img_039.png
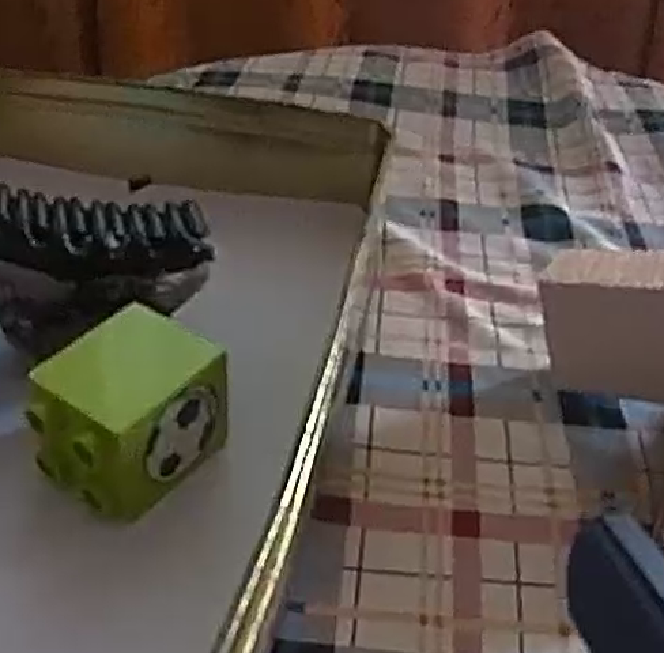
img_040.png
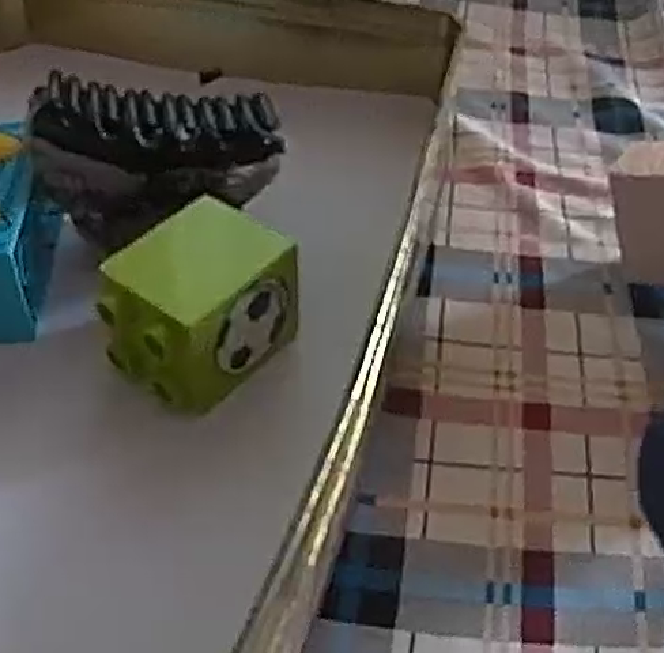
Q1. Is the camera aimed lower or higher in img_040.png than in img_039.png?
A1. lower

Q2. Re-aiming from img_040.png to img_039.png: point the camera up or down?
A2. up

